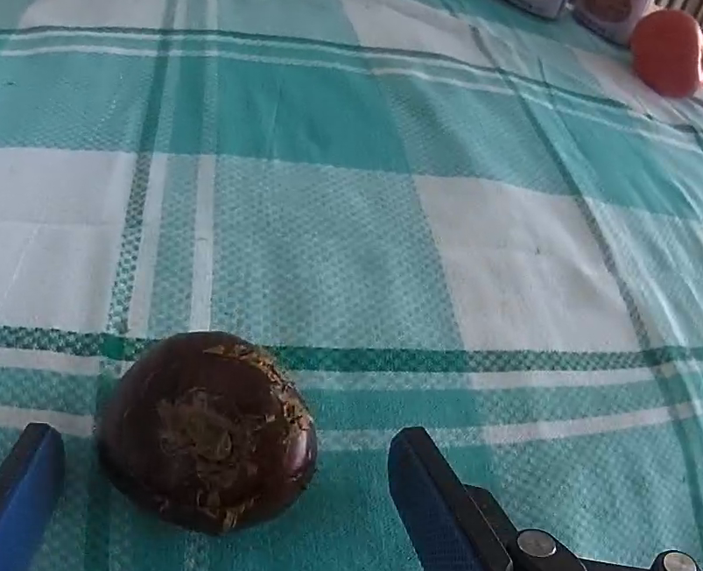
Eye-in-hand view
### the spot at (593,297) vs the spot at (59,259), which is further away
spot at (593,297)

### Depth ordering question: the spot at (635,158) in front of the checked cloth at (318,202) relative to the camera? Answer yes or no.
no

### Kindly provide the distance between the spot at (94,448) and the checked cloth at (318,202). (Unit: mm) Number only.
105

